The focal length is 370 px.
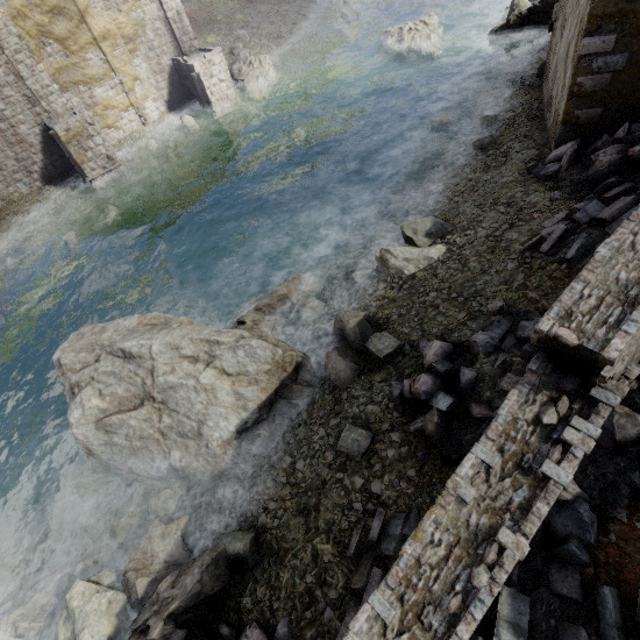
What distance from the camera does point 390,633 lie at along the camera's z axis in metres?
3.97

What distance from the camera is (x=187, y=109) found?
26.0 metres

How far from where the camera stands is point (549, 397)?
462cm

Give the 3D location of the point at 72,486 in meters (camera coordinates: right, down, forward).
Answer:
(-7.81, 5.27, 11.44)

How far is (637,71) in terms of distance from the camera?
986cm

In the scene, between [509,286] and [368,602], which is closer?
[368,602]

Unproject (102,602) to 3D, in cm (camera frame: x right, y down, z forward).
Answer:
(-452, 587, 754)

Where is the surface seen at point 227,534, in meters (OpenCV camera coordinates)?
(-1.94, 4.48, 7.65)

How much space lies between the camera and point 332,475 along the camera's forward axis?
7813mm

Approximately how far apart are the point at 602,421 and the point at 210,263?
51.9ft

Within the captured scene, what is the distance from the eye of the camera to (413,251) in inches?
436

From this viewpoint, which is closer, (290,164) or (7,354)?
(7,354)

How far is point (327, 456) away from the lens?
8152 millimetres

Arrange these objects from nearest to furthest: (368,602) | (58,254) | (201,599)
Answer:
1. (368,602)
2. (201,599)
3. (58,254)

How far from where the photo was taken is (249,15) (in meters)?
31.5

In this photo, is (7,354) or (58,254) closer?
(7,354)

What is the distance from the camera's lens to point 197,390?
928 cm

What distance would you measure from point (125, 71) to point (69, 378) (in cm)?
2230

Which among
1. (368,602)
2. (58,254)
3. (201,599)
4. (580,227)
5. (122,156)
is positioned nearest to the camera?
(368,602)

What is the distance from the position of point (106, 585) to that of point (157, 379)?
4609 millimetres

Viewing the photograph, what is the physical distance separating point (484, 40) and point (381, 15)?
11.7m

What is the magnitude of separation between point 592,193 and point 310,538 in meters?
10.1

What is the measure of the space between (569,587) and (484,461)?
8.58 feet
